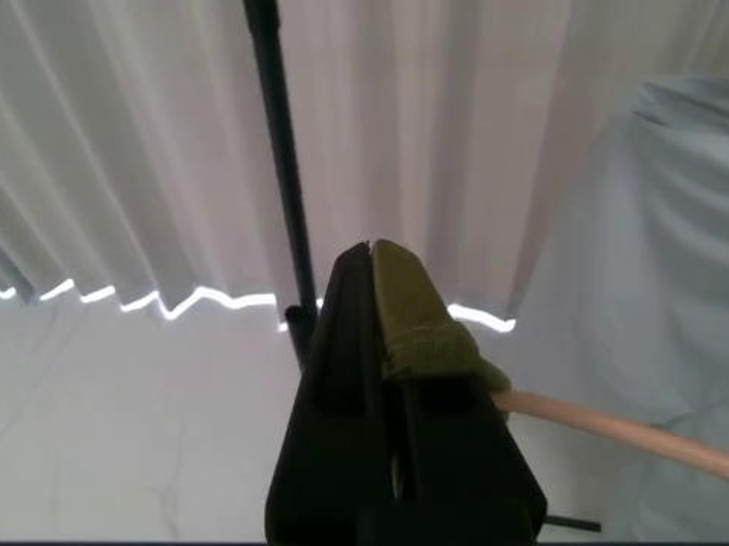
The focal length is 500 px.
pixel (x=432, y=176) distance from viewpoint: 1133 mm
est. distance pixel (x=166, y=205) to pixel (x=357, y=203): 531 mm
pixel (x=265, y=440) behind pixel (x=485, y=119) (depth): 170 mm
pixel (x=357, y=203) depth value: 1249 mm
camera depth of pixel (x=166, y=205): 1313 mm
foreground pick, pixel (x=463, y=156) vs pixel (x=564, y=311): Pixel (x=564, y=311)
